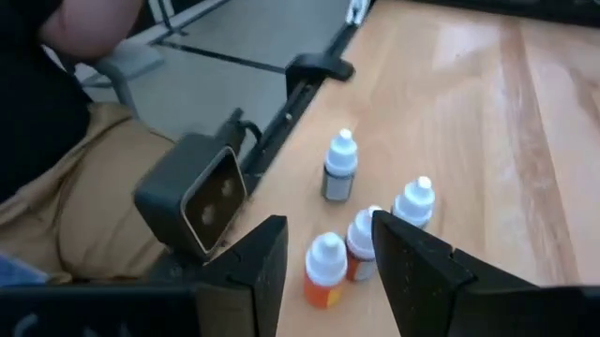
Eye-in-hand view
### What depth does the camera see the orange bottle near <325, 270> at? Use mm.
Around 123 millimetres.

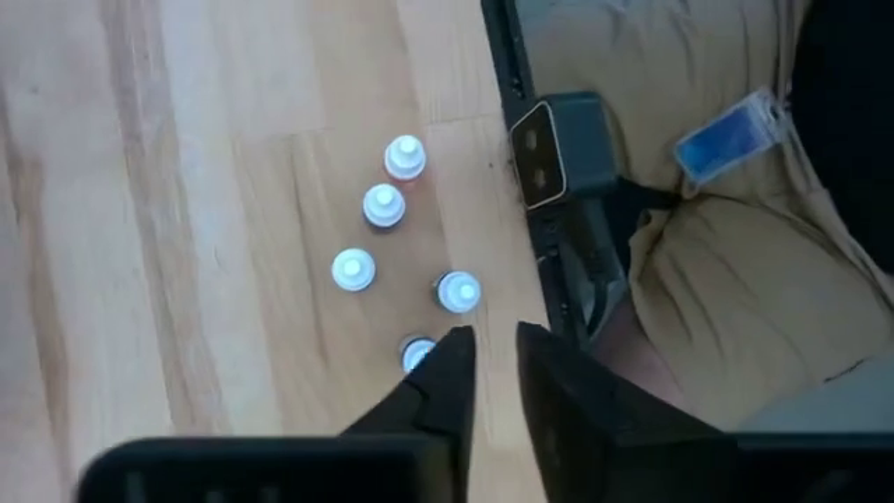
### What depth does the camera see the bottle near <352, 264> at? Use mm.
Around 179 millimetres.

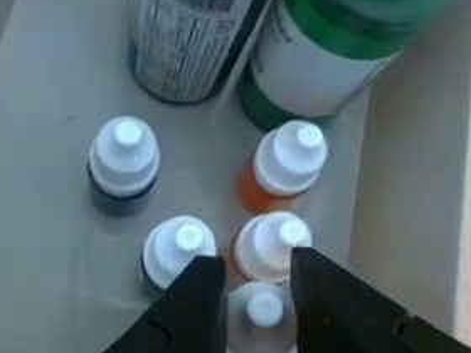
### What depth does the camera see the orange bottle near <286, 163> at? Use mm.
Around 133 millimetres.

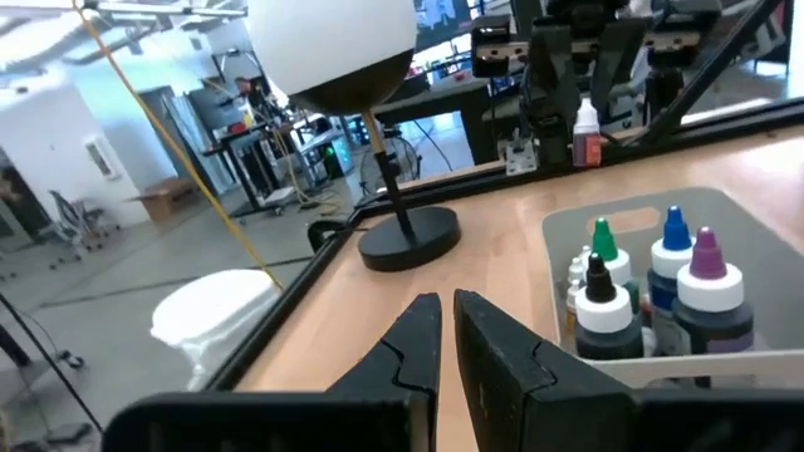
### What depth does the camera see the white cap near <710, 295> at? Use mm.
Around 207 millimetres.

